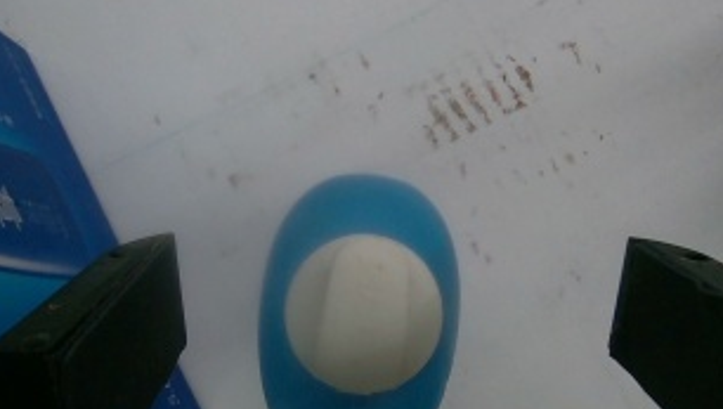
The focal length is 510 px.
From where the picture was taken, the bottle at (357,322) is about 9.7 cm away.
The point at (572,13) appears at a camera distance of 31.4 cm.
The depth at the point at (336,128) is 30.2 cm.
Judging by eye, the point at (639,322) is 9.1 cm from the camera.
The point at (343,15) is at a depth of 31.0 cm.
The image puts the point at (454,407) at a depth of 28.7 cm.
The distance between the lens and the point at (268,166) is 29.8 cm.
